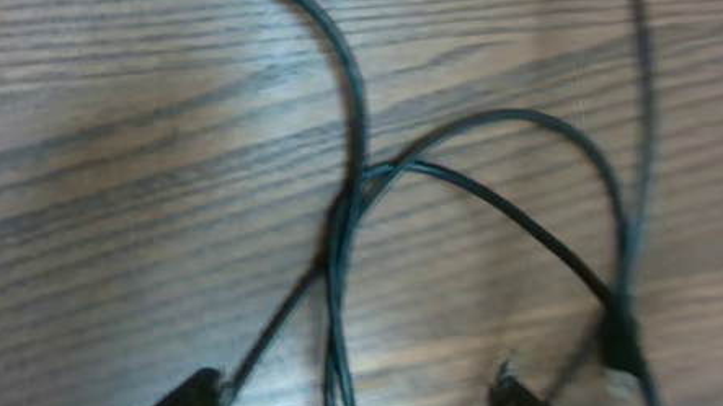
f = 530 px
I want to know how far the spot at pixel (493,173) is from the camera. Answer in centimeters. Format: JSON

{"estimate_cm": 22.2}

How far does the camera sit from the spot at pixel (80,160) (centimeters)? Format: JSON

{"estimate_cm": 17.9}

What distance is the spot at pixel (191,165) from the camera at (centimeters)? Format: JSON

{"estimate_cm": 18.9}

Say the depth of the spot at pixel (273,294). Answer in centimeters. Format: JSON

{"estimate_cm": 20.7}

Compare the spot at pixel (53,95) with the spot at pixel (361,123): which one is closer to the camera? Format: JSON

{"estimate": "spot at pixel (53,95)"}

